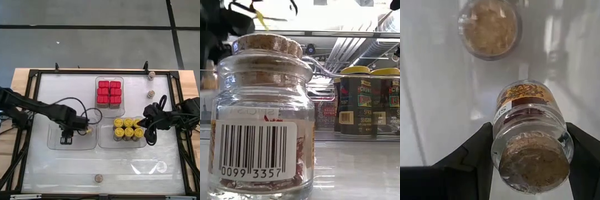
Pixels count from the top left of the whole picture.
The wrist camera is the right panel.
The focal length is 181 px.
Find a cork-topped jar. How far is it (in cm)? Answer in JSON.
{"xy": [529, 141], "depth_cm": 7.5}
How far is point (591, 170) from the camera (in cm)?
6.8
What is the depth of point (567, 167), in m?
0.08
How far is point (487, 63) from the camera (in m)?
0.17
